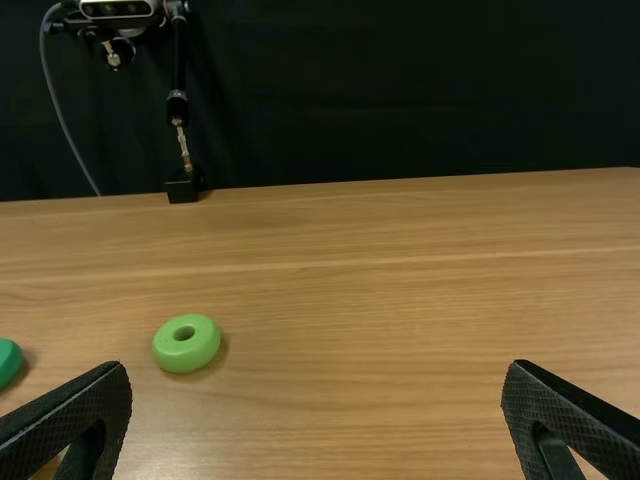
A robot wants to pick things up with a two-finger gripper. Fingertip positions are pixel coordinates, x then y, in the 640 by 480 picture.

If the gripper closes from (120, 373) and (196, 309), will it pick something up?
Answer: No

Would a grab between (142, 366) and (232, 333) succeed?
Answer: Yes

